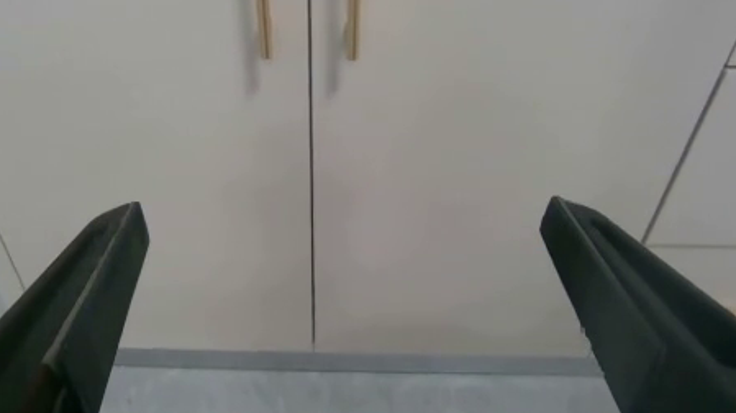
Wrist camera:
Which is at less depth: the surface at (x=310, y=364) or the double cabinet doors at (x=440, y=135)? the double cabinet doors at (x=440, y=135)
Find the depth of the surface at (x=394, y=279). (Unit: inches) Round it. around 26 inches
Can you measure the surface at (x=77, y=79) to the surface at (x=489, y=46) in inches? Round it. around 15 inches
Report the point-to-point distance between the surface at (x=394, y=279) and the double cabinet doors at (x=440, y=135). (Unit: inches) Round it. around 8 inches
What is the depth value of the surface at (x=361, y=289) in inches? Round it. around 27 inches
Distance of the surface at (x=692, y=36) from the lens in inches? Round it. around 21 inches
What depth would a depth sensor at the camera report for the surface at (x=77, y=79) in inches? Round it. around 19 inches
